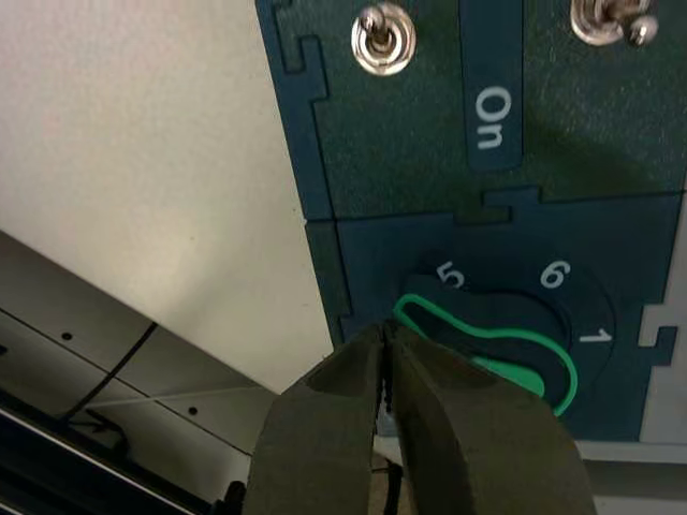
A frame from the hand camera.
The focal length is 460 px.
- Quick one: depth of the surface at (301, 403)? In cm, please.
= 8.3
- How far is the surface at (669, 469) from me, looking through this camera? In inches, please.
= 7.1
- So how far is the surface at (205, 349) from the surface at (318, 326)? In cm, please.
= 8.5
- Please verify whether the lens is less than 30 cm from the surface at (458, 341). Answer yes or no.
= yes
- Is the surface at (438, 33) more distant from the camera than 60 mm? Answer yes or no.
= yes
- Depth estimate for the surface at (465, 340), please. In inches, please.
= 5.5
